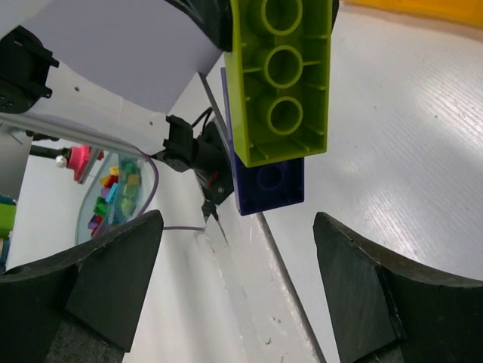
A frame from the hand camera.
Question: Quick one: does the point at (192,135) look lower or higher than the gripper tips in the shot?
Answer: higher

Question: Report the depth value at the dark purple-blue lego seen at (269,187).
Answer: 12.8 cm

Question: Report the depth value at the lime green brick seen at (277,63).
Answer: 10.1 cm

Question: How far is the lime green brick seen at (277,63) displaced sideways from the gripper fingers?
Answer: 1.5 cm to the right

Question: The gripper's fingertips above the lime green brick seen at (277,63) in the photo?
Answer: no

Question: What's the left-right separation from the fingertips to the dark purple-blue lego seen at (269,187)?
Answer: 1.5 cm to the right

